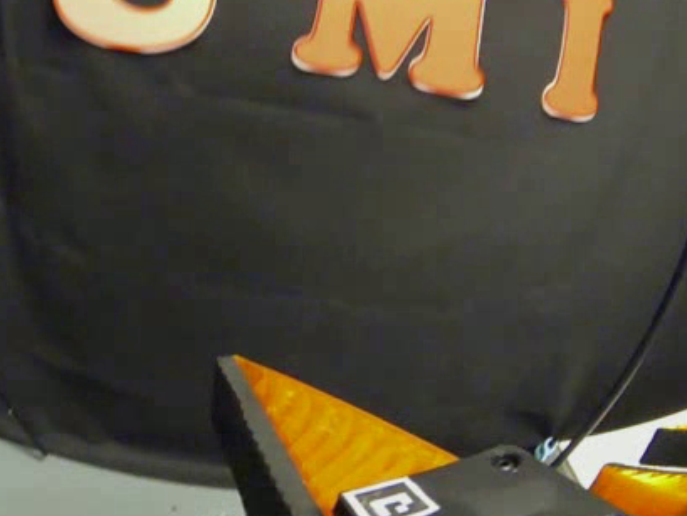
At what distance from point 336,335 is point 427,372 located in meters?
0.230

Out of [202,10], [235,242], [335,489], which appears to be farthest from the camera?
[235,242]

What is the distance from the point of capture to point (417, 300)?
1089 millimetres

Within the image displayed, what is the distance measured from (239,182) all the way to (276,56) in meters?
0.254

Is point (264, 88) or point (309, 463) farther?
point (264, 88)

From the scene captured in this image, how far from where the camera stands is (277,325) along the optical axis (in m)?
1.061

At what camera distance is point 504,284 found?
1.080m

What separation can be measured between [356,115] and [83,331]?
0.705 metres

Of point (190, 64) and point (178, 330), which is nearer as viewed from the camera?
point (190, 64)

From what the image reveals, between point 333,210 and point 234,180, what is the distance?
0.630 ft

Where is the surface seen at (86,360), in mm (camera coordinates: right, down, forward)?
(-503, 261, 1016)

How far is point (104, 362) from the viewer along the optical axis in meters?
1.023

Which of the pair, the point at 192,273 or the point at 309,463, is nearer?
the point at 309,463

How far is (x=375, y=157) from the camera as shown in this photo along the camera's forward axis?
0.952 m

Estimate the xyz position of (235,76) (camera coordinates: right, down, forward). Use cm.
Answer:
(-16.9, -34.1, 83.6)

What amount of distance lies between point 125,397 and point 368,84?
0.855 metres

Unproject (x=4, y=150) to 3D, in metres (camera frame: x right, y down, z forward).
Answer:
(-0.622, -0.215, 0.827)

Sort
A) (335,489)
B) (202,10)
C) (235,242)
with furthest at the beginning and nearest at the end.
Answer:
(235,242) → (202,10) → (335,489)

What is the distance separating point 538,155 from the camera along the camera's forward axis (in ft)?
3.306

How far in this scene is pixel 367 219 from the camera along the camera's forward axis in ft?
3.283

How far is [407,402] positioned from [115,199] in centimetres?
78.7

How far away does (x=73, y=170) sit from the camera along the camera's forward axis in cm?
85.3

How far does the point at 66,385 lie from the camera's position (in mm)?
1037
